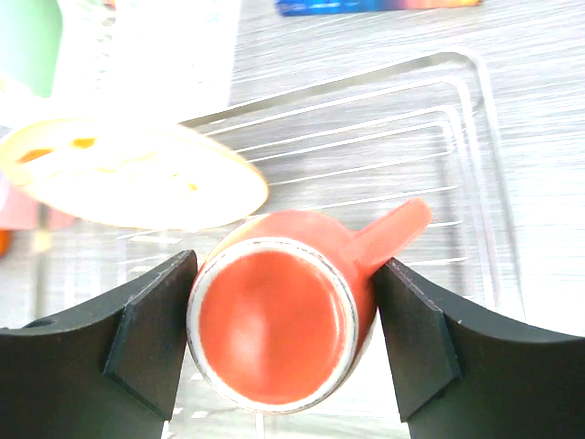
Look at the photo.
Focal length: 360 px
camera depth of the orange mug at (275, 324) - 11.4cm
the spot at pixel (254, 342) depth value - 11.5cm
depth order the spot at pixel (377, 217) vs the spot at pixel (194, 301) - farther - the spot at pixel (377, 217)
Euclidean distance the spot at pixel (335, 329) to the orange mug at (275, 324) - 1.9cm
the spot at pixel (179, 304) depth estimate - 12.0cm
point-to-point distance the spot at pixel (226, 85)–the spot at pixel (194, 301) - 35.3cm
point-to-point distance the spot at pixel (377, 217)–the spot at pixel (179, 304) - 24.9cm
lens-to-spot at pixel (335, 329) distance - 11.1cm
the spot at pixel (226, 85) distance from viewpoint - 41.6cm
